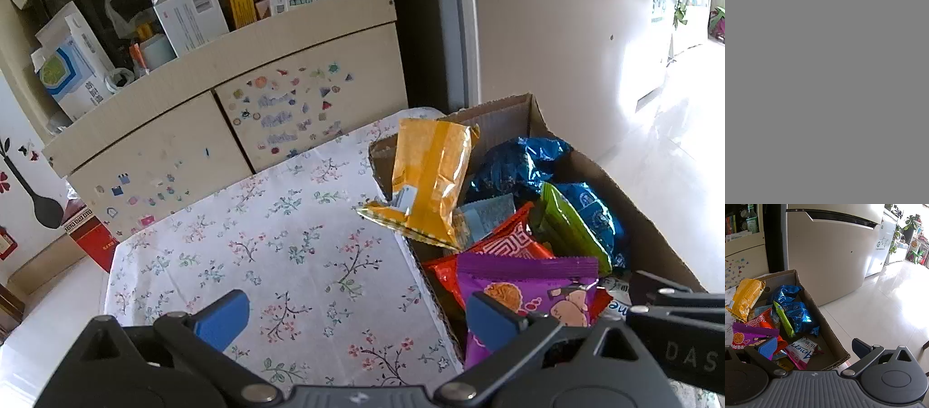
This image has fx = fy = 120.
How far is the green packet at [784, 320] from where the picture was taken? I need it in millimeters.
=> 193 mm
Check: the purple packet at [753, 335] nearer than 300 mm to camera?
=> Yes
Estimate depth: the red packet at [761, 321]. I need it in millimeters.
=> 180 mm
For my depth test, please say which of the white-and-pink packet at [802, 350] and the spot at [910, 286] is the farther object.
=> The spot at [910, 286]
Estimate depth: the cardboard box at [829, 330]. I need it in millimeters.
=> 218 mm
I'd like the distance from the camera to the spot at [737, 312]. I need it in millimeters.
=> 184 mm
